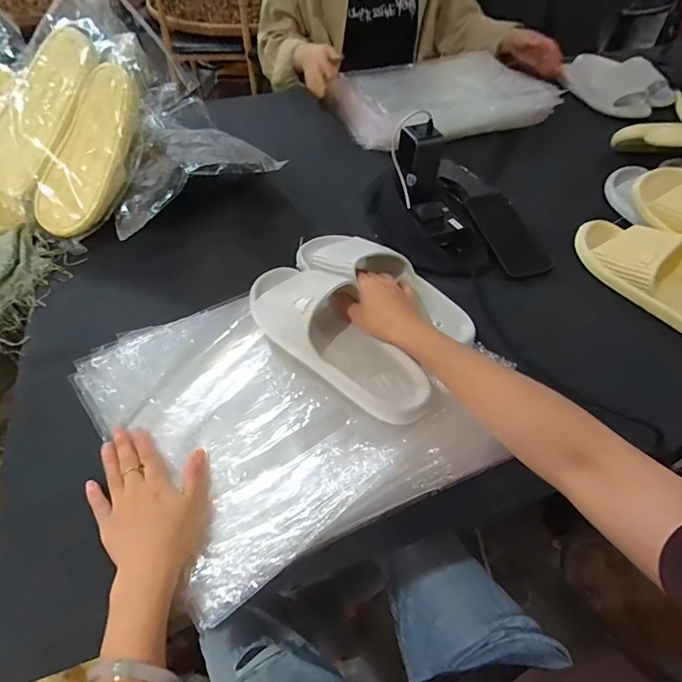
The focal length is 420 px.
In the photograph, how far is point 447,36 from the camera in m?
1.149

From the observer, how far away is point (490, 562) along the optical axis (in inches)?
43.78

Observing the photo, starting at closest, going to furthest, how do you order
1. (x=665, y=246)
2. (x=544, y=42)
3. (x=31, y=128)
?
(x=665, y=246)
(x=31, y=128)
(x=544, y=42)

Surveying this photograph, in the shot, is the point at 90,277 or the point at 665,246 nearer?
the point at 665,246

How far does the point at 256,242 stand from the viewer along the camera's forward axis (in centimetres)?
67.3

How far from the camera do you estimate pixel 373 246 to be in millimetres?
591

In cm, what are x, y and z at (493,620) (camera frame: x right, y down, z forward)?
(20.2, 37.2, 56.4)

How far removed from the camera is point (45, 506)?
19.26 inches

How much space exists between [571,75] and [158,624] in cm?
145.9

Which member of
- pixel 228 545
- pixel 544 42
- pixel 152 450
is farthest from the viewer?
pixel 544 42

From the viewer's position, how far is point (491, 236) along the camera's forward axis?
2.176ft

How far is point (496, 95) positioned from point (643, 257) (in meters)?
0.547

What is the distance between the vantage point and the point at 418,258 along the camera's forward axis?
2.149 feet

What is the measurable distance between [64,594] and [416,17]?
1369 millimetres

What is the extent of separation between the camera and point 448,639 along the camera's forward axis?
559 millimetres

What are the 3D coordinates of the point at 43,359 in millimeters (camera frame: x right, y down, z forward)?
(-382, 24, 546)

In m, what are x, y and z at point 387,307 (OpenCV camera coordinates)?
(0.054, -0.039, 0.491)

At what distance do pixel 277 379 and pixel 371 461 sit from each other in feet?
0.483

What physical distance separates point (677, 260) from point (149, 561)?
0.779 m

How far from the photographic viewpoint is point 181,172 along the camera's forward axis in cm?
61.8

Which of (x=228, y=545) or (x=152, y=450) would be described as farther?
(x=152, y=450)

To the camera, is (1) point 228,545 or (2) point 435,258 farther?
(2) point 435,258

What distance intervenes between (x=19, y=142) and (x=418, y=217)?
0.607 meters
